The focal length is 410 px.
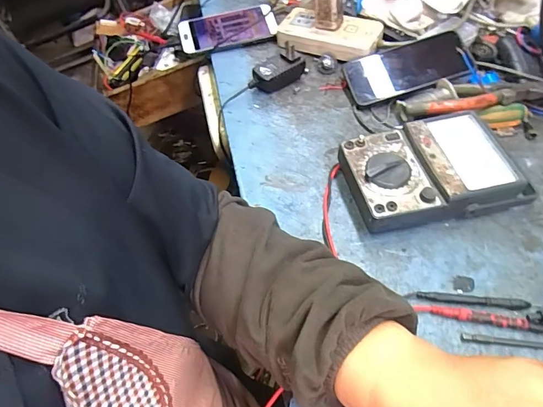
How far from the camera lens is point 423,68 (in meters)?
0.544

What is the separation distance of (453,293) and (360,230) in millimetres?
110

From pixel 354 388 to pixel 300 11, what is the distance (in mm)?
570

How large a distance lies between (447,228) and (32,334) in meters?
0.387

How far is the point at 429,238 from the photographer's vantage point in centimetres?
42.8

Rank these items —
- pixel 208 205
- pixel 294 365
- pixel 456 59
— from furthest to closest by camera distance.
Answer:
pixel 456 59
pixel 208 205
pixel 294 365

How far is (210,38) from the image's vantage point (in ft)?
2.136

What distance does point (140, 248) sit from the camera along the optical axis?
0.899 feet

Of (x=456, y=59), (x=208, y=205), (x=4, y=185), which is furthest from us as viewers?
(x=456, y=59)

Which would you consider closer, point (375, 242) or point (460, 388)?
point (460, 388)

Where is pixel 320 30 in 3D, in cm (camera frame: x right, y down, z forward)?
(7.2, -25.8, 60.9)

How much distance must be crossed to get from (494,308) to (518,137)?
250 millimetres

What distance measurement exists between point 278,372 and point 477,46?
0.537m

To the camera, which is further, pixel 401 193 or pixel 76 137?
pixel 401 193

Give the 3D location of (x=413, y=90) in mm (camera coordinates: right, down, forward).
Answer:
(189, -150, 540)

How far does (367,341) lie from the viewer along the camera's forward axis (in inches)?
10.50

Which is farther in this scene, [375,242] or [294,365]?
[375,242]

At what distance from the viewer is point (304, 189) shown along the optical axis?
1.554 feet

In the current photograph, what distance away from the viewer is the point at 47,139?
0.737ft

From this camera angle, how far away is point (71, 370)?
0.216 metres

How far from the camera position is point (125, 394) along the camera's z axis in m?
0.247

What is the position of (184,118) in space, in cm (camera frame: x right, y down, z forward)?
(-20.4, -19.9, 96.5)

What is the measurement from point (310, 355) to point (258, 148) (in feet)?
1.017
